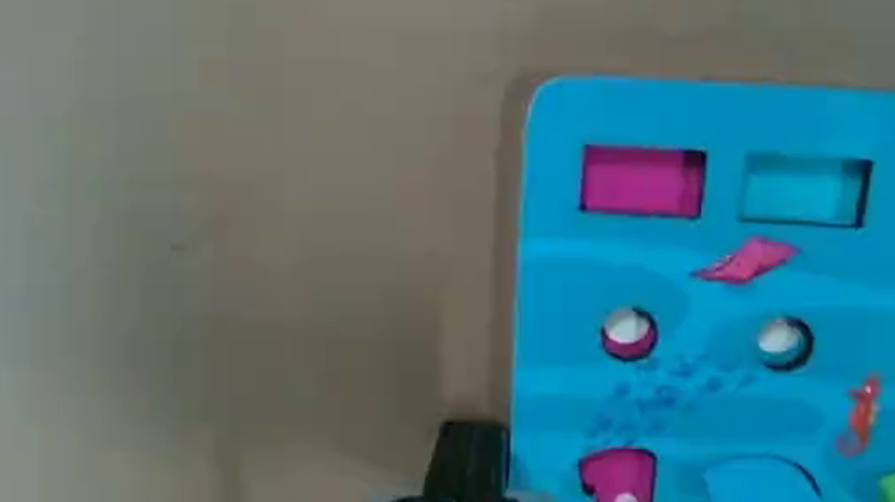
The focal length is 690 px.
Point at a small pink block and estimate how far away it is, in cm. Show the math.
Position in the image: (640, 182)
Endpoints: (584, 177), (702, 185)
Span in pixels = √((702 − 584)² + (185 − 177)²) = 118 px
Actual span ≈ 2.4 cm
Distance = focal length × actual span ÷ span in pixels = 690 × 2.4 ÷ 118 = 14.0 cm
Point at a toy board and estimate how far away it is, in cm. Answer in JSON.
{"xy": [793, 340], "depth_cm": 14.4}
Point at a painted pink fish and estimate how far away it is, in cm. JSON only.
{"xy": [761, 254], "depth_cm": 13.8}
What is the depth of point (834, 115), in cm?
13.2
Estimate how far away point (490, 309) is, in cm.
15.1
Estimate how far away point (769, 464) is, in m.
0.147
